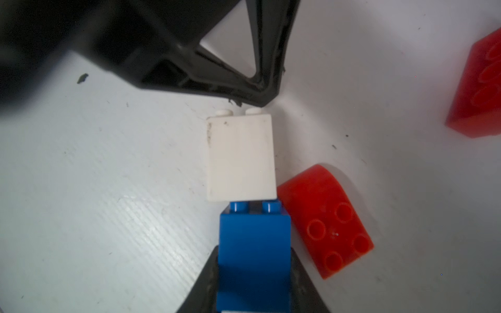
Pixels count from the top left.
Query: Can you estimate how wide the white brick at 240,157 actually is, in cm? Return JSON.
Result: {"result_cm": 3.5}
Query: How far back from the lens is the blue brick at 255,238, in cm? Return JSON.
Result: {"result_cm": 8.1}
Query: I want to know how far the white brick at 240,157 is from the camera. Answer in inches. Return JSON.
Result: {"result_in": 3.5}
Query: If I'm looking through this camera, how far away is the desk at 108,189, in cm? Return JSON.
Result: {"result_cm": 11.0}
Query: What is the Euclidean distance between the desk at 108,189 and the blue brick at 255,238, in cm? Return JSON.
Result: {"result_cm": 9.7}
